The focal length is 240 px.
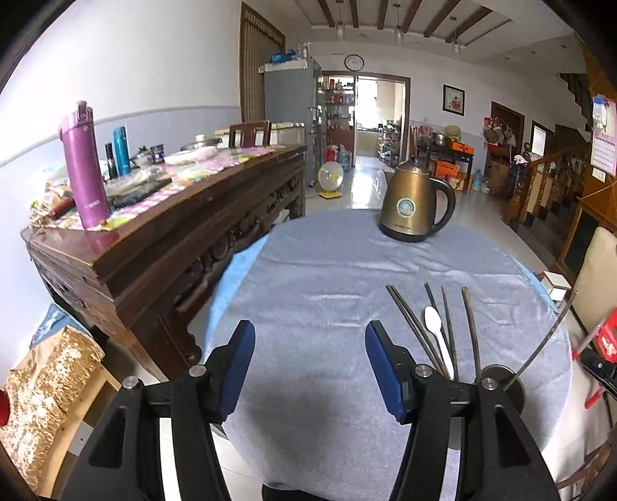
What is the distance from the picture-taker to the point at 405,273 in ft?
1.650

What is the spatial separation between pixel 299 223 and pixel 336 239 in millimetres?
141

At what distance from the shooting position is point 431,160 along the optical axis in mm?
3688

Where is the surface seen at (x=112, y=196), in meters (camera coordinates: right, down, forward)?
(-0.412, -0.144, 0.358)

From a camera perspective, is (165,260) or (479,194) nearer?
(165,260)

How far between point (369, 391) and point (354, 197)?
8.965 feet

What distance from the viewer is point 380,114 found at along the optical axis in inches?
155.14

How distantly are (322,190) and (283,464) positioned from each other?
2951 millimetres

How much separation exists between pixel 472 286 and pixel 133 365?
4.663ft

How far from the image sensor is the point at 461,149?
3.068 m

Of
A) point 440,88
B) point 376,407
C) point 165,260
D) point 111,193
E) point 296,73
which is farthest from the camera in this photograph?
point 440,88

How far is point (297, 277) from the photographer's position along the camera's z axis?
495mm

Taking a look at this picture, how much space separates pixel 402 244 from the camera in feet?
1.990

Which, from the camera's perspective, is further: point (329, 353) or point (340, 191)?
point (340, 191)

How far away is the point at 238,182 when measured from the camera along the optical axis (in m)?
0.490

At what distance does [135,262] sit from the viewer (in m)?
0.260

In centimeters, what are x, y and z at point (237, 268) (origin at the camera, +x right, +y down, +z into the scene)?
(-15.4, 0.9, 50.6)
